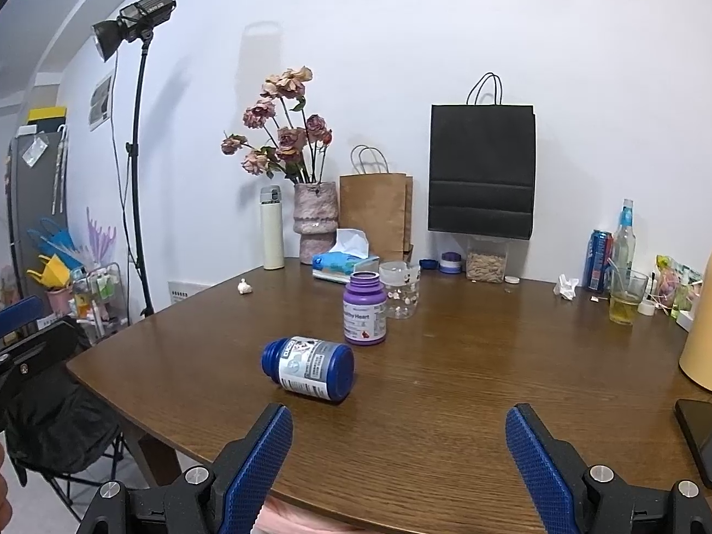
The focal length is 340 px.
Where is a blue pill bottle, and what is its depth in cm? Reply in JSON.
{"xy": [309, 368], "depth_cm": 33.2}
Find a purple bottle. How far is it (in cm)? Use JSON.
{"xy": [365, 309], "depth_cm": 46.2}
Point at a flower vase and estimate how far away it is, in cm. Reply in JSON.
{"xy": [315, 214], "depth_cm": 87.6}
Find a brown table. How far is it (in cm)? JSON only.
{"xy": [459, 409], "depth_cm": 35.2}
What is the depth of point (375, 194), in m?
0.868
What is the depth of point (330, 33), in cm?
75.1
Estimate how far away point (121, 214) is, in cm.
128.0
